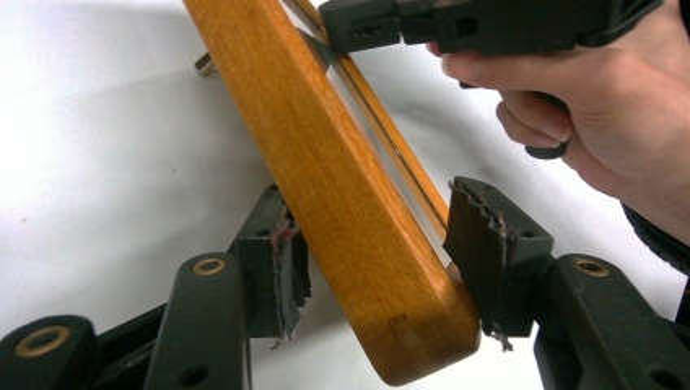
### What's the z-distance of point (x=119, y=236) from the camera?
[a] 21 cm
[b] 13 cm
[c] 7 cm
[b] 13 cm

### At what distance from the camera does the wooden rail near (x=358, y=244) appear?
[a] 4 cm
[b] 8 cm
[b] 8 cm

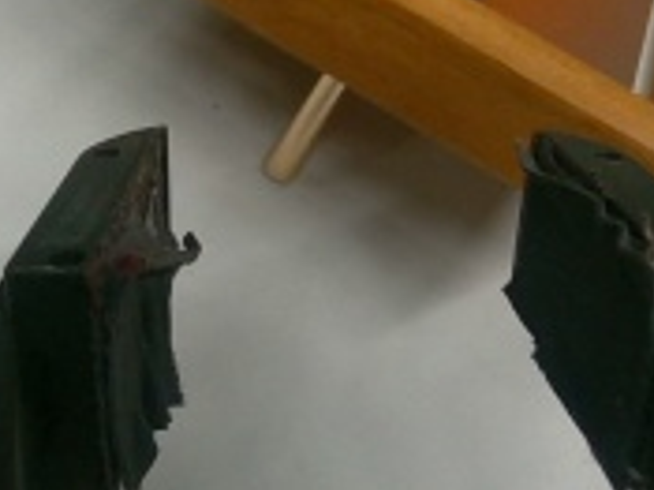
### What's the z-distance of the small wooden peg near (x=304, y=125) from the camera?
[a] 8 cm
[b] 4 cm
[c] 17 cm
[c] 17 cm

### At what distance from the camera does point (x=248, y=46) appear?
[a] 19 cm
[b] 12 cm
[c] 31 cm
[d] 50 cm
[a] 19 cm

